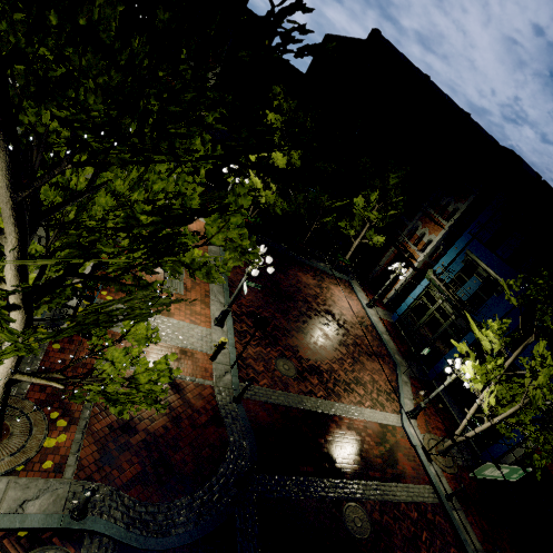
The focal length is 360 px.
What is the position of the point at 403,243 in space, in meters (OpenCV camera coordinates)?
(9.35, -2.35, 25.52)

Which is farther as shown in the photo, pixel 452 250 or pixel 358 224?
pixel 358 224

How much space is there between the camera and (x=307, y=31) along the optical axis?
2.09 metres

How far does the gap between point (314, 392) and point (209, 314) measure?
5.04m

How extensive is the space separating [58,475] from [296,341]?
995cm

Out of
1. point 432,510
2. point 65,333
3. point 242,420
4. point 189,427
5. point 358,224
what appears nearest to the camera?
point 65,333

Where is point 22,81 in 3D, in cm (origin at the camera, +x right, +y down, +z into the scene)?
(-164, -126, 259)

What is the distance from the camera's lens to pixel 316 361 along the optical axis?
15166 mm

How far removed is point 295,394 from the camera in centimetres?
1277

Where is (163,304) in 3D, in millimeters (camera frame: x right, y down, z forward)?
(-1344, 357, 4413)

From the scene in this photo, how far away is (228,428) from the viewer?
1015 centimetres

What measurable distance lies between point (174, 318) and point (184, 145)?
1017 centimetres

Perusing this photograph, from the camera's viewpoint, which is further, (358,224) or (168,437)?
(358,224)

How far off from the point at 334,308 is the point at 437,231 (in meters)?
9.15

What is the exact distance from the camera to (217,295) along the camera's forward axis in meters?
15.2

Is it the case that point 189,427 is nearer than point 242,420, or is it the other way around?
point 189,427

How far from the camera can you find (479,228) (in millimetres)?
19724

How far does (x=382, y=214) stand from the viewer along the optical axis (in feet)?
69.9

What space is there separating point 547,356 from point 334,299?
467 inches

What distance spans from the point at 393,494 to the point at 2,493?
10.5m

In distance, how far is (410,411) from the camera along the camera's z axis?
49.4 feet

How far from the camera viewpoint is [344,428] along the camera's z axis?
12535 millimetres

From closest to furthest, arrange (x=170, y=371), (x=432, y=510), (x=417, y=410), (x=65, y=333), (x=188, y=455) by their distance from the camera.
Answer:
(x=65, y=333), (x=170, y=371), (x=188, y=455), (x=432, y=510), (x=417, y=410)
